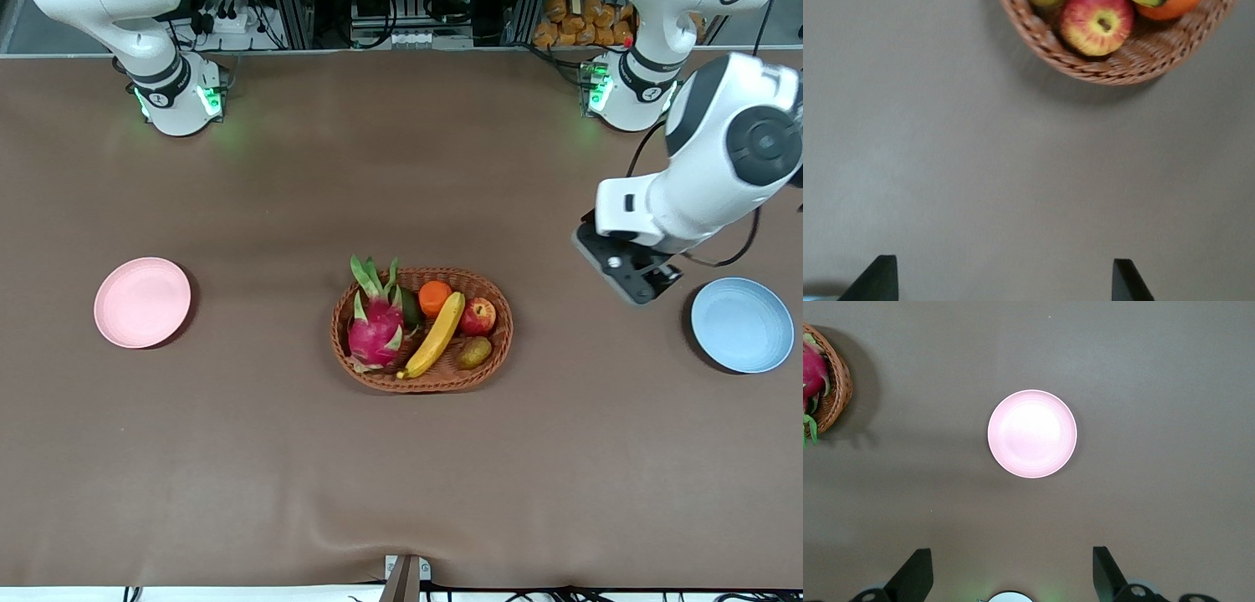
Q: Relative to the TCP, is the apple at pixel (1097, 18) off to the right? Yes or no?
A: yes
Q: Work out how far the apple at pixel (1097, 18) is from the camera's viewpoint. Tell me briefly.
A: Approximately 348 millimeters.
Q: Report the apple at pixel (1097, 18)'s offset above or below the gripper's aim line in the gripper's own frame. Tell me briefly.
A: Target offset 164 millimeters up.
